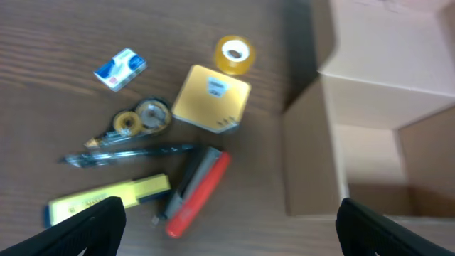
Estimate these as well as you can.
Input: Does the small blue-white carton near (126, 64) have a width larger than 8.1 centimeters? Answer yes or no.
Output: No
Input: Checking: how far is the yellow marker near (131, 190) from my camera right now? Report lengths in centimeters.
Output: 23.3 centimeters
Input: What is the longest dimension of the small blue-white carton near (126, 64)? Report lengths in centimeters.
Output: 5.2 centimeters
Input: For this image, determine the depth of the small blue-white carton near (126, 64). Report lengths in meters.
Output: 0.280 meters
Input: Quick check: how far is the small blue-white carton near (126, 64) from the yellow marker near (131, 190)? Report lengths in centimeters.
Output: 15.1 centimeters
